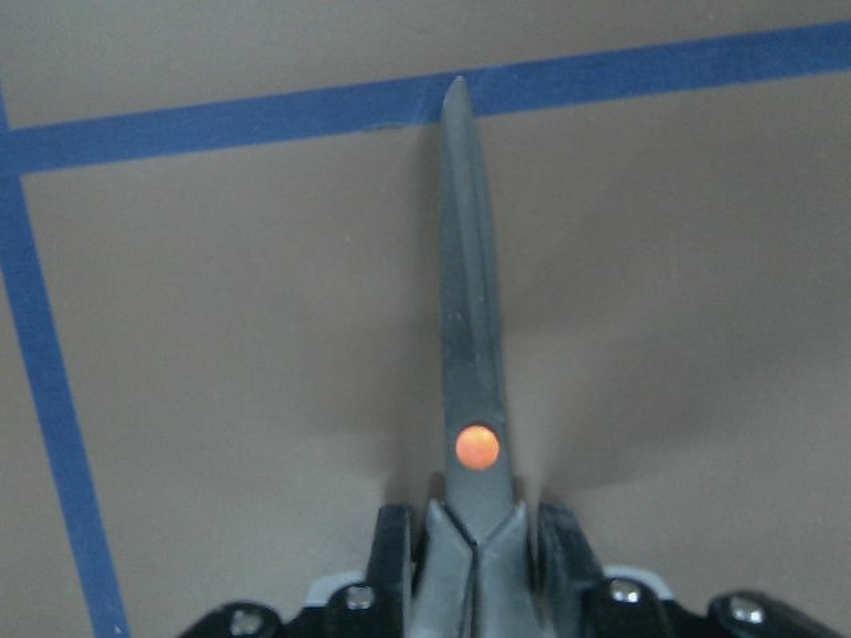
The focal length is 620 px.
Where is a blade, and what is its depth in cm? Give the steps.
Location: (480, 499)
Edges: (464, 82), (481, 539)
Apparent size = sqrt((481 - 464)^2 + (539 - 82)^2) = 457 px
True size ≈ 10.2 cm
Distance from the camera = focal length * true size / apparent size = 620 * 10.2 / 457 = 13.8 cm
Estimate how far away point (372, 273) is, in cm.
14.3
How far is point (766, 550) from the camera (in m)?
0.151
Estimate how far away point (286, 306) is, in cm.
14.5
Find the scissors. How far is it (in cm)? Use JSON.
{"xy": [474, 585], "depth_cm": 14.3}
